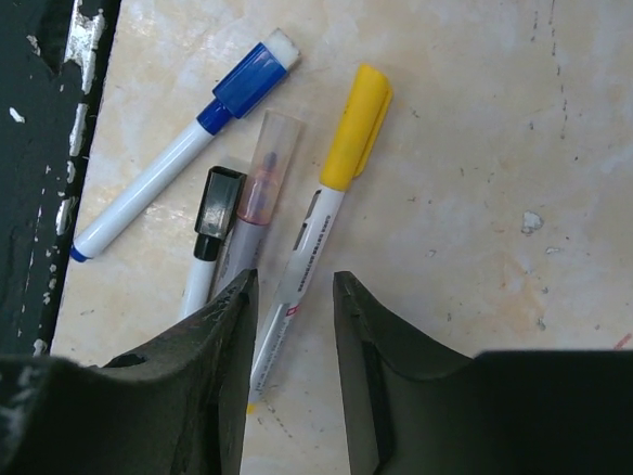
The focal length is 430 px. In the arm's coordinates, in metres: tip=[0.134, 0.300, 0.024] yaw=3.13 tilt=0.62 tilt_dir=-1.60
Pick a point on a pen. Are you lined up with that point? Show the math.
Pen: at (272, 58)
Where the gripper would land if lowered vertically: (297, 268)
Error right in the picture ≈ -0.008 m
Error up in the picture ≈ 0.072 m
Picture right, in the arm's axes = (cos(yaw), sin(yaw)) = (cos(3.13), sin(3.13)) = (-1.000, 0.012)
Picture up, in the arm's axes = (-sin(yaw), cos(yaw)) = (-0.012, -1.000)
Move = error right · picture right + error up · picture up = -0.008 · (-1.000, 0.012) + 0.072 · (-0.012, -1.000) = (0.007, -0.072) m
New position = tip + move = (0.134, 0.300) + (0.007, -0.072) = (0.141, 0.228) m
Length of the move = √(0.007² + (-0.072)²) = 0.072 m
Lined up (within 0.02 m)? 0.072 ≥ 0.02, so no
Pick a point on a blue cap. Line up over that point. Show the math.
Blue cap: at (254, 78)
Where the gripper would land if lowered vertically: (297, 268)
Error right in the picture ≈ -0.014 m
Error up in the picture ≈ 0.066 m
Picture right, in the arm's axes = (cos(yaw), sin(yaw)) = (cos(3.13), sin(3.13)) = (-1.000, 0.012)
Picture up, in the arm's axes = (-sin(yaw), cos(yaw)) = (-0.012, -1.000)
Move = error right · picture right + error up · picture up = -0.014 · (-1.000, 0.012) + 0.066 · (-0.012, -1.000) = (0.013, -0.066) m
New position = tip + move = (0.134, 0.300) + (0.013, -0.066) = (0.147, 0.234) m
Length of the move = √(0.013² + (-0.066)²) = 0.067 m
Lined up before the move (within 0.02 m)? 0.067 ≥ 0.02, so no
